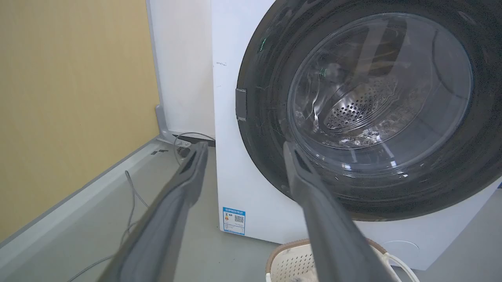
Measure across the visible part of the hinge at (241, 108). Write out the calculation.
True size ≈ 6.3 cm
Edge pixels: (241, 88), (241, 121)
Size in pixels = 121 - 88 = 33 px
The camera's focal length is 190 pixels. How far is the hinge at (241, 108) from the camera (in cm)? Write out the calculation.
Distance = focal length × true size / size in pixels = 190 × 6.3 / 33 = 36.3 cm
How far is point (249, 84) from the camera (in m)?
0.345
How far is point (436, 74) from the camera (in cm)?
32.7
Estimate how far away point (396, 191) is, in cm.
38.1
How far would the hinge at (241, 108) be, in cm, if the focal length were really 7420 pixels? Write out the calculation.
Distance = focal length × true size / size in pixels = 7420 × 6.3 / 33 = 1416.5 cm
